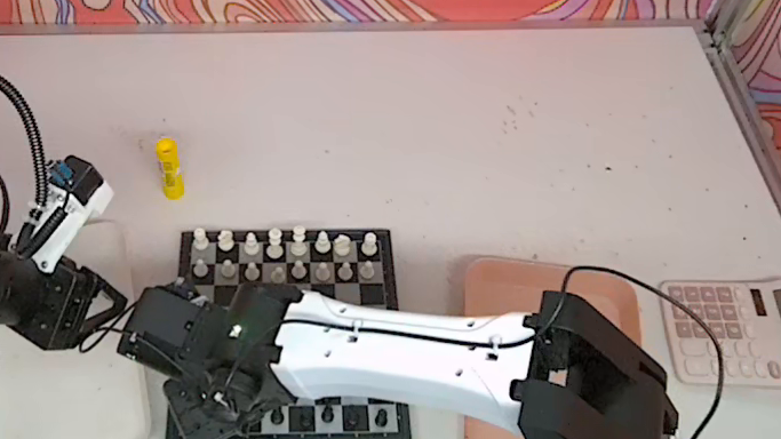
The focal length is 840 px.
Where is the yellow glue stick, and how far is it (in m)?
(167, 149), 0.989 m
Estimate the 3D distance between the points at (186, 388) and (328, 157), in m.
0.416
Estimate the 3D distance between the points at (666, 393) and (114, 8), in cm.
92.2
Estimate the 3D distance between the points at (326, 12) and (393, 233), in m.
0.401
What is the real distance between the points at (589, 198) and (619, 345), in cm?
56.4
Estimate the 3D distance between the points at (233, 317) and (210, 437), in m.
0.178
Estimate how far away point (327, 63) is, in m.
1.263
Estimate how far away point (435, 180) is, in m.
1.071
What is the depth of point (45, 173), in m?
0.679
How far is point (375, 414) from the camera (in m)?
0.850
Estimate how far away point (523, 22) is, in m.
1.279
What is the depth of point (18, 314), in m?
0.658
